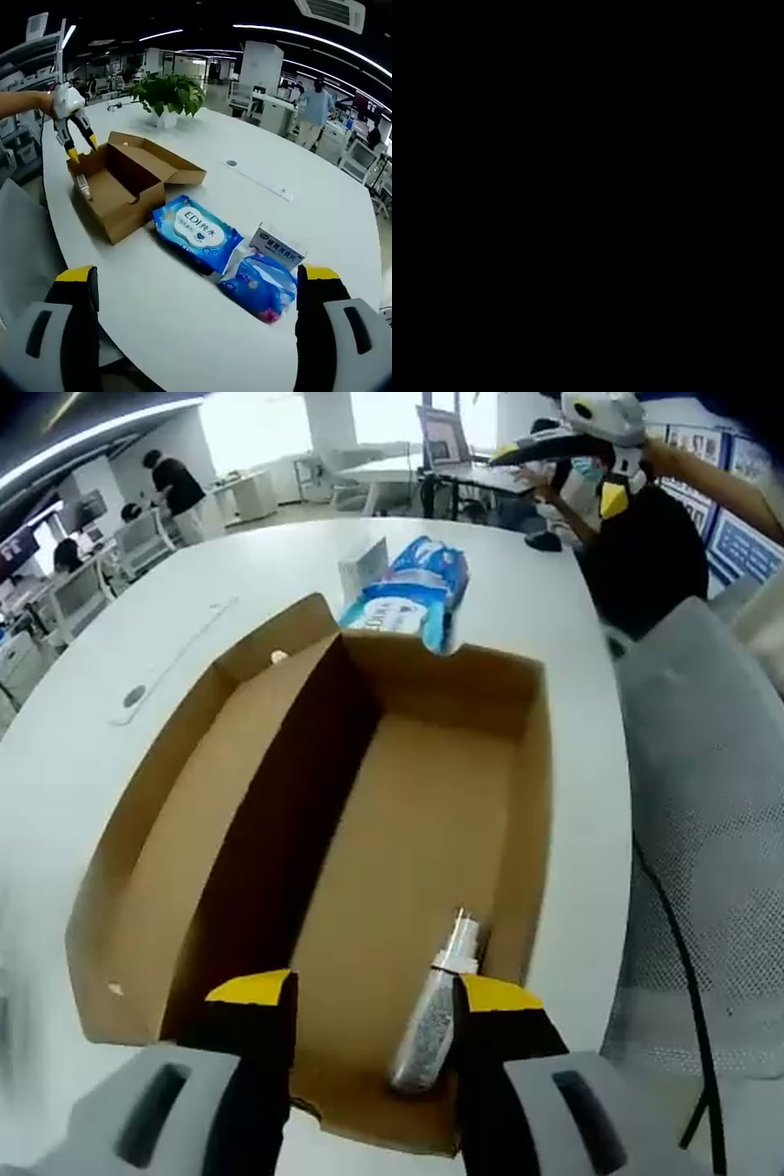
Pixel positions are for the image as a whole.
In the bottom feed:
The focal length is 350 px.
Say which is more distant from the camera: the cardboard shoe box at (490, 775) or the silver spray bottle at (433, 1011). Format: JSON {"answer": "cardboard shoe box"}
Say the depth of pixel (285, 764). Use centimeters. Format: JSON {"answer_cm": 20.6}
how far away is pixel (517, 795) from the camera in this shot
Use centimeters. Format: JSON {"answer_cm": 24.2}
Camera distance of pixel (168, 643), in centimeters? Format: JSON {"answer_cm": 43.5}
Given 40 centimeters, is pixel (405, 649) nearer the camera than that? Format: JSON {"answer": true}
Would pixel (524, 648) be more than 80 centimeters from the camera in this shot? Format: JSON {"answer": false}
